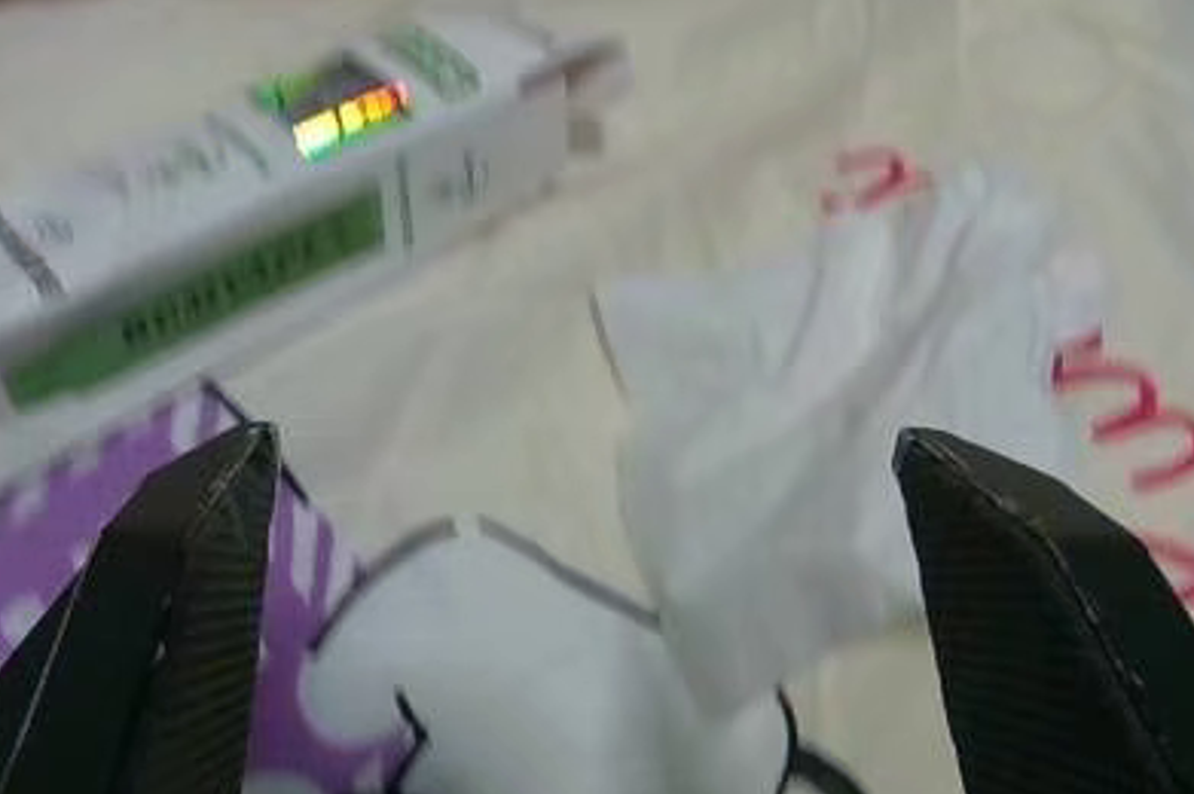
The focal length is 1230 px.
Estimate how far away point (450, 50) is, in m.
0.25
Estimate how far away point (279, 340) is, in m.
0.23
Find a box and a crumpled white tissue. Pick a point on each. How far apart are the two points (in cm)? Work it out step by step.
Box: at (218, 239), depth ≈ 21.4 cm
Crumpled white tissue: at (829, 413), depth ≈ 23.2 cm
Difference across the image ≈ 11.6 cm
Depth difference = 23.2 − 21.4 = 1.8 cm
Total distance = √(difference across the image² + depth difference²) = √(11.6² + 1.8²) = 11.7 cm
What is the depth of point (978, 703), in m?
0.10
